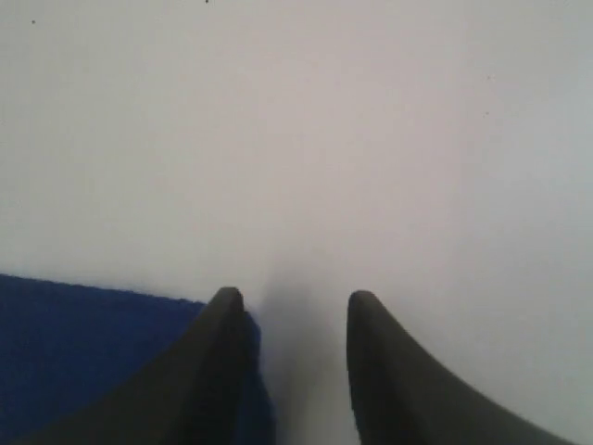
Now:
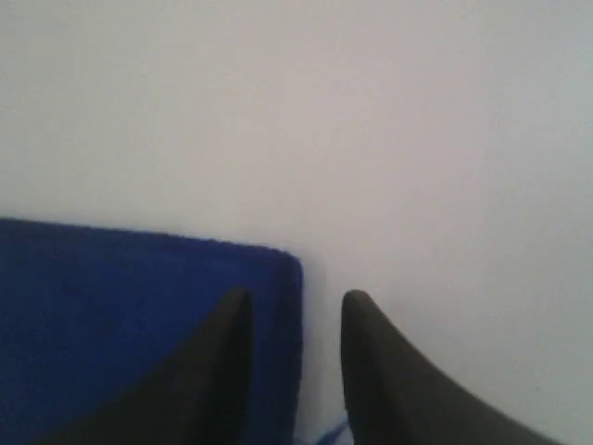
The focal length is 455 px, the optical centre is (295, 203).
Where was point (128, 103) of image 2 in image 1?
[138, 140]
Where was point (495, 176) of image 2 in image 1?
[521, 241]
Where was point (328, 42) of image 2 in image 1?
[350, 92]
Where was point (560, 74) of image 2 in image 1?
[584, 141]
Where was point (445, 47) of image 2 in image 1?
[469, 106]
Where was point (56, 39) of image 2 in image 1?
[66, 69]
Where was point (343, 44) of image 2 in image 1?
[365, 95]
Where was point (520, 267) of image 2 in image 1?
[549, 341]
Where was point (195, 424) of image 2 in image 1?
on the gripper
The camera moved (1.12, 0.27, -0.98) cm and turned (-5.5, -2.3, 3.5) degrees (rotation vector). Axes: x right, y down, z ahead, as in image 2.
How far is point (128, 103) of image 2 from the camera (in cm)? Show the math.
Match in image 1: (138, 140)
Lens distortion: small
With the camera's turn undone = (138, 140) rotated by (5.5, 2.3, -3.5) degrees = (151, 105)
Parallax in x = 151 - 128 = 23 px
Pixels from centre = 151 - 295 = -144 px
Depth = (focal length × move right - pixels from centre × move ahead) / parallax = (455 × 1.12 - (-144) × (-0.98)) / 23 = (509.6 - 141.12) / 23 = 368.48 / 23 = 16.0 cm
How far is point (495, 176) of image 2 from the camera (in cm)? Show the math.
Match in image 1: (521, 241)
Lens distortion: small
With the camera's turn undone = (521, 241) rotated by (5.5, 2.3, -3.5) degrees = (544, 183)
Parallax in x = 544 - 495 = 49 px
Pixels from centre = 544 - 295 = 249 px
Depth = (focal length × move right - pixels from centre × move ahead) / parallax = (455 × 1.12 - 249 × (-0.98)) / 49 = (509.6 - (-244.02)) / 49 = 753.62 / 49 = 15.4 cm
